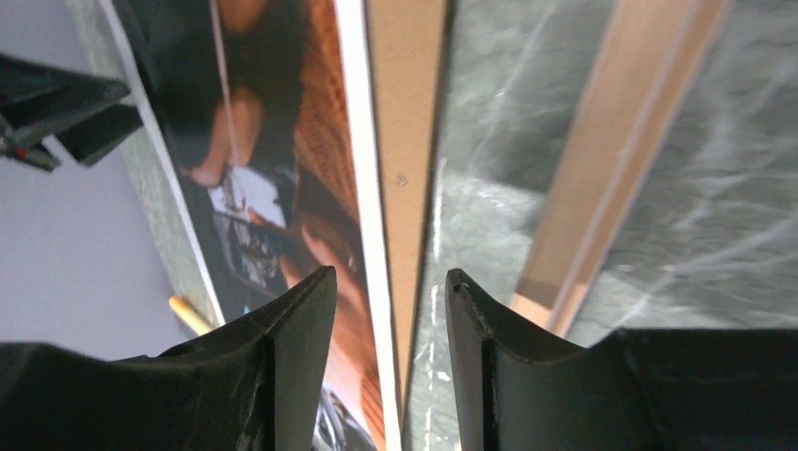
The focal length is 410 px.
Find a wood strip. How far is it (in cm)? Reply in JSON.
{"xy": [663, 30], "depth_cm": 10.6}
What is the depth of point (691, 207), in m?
0.117
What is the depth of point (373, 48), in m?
0.168
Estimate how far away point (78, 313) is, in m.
0.566
